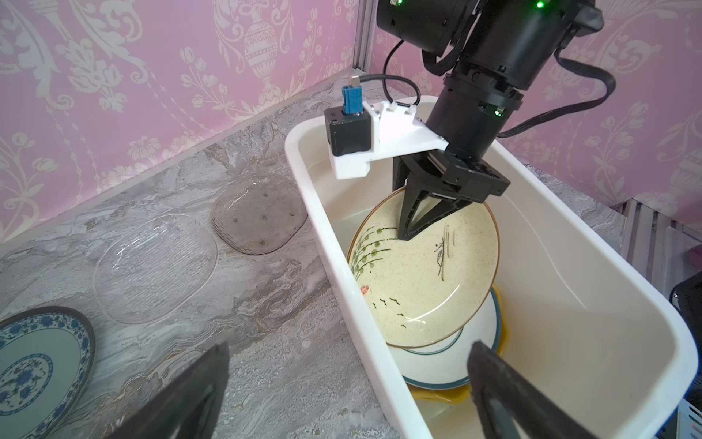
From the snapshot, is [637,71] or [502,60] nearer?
[502,60]

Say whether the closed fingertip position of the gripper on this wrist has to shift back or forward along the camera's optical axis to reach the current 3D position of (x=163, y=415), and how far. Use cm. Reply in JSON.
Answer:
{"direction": "back", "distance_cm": 3.1}

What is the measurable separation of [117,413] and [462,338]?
0.391 metres

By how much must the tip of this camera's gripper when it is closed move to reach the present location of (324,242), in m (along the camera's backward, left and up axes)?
(-0.100, 0.019, 0.030)

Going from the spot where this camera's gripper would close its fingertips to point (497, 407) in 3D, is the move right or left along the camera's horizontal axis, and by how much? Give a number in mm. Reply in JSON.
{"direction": "right", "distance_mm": 49}

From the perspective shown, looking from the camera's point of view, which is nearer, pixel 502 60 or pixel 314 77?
pixel 502 60

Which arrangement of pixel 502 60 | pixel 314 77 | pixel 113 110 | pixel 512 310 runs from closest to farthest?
1. pixel 502 60
2. pixel 512 310
3. pixel 113 110
4. pixel 314 77

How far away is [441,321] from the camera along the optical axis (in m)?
0.265

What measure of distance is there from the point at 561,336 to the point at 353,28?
2.488 feet

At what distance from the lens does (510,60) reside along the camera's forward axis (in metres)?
0.165

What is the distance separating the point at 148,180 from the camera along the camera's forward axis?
0.438 metres

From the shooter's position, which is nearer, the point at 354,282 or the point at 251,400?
the point at 354,282

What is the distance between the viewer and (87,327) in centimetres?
29.3

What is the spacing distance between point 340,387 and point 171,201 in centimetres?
38.2

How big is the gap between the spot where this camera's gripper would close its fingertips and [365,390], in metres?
0.248

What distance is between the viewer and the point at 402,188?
0.245 metres

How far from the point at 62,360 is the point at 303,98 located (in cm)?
58.5

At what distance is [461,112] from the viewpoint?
0.625 feet

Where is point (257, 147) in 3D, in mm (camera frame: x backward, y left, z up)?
(-506, 186, 131)

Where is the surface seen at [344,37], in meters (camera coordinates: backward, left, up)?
(-0.670, 0.011, 0.453)

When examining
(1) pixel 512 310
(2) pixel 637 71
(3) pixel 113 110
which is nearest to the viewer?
(1) pixel 512 310

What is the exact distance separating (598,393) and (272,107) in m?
0.656

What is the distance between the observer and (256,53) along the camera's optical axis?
508 millimetres

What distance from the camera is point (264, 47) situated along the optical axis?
512 mm

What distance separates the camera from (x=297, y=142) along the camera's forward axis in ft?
0.849

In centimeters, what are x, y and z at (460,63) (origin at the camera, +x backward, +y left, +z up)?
(-18.8, -8.5, 10.9)
